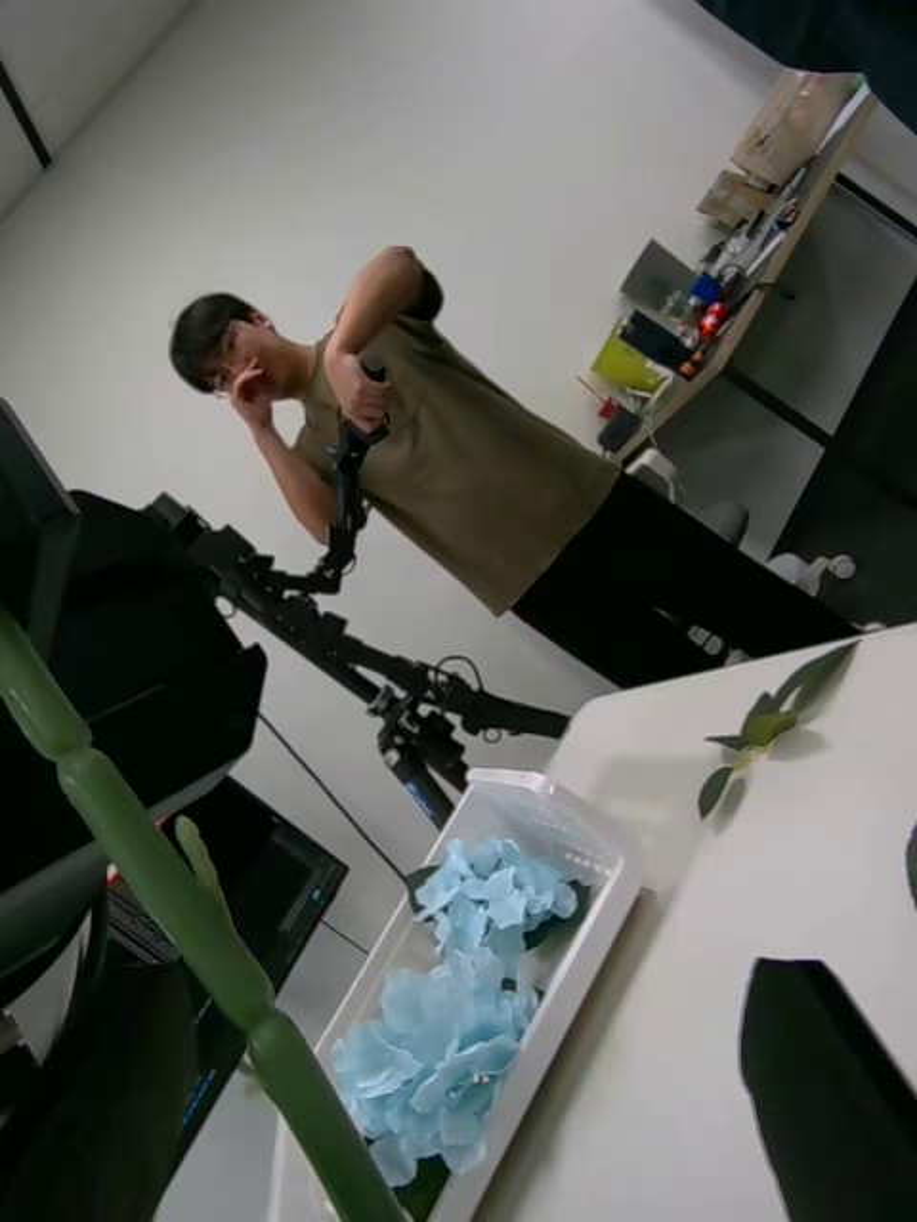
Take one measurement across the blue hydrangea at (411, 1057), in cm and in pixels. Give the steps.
True span ~ 11.1 cm
Edges: (346, 1034), (497, 1088)
Apparent span = sqrt((497 - 346)**2 + (1088 - 1034)**2) = 160 px
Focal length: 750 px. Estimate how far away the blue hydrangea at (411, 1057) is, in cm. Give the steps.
Depth = focal length * true span / apparent span = 750 * 11.1 / 160 = 52.0 cm
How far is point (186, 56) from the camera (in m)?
2.44
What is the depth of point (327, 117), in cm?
247.0
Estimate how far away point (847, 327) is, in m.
2.70
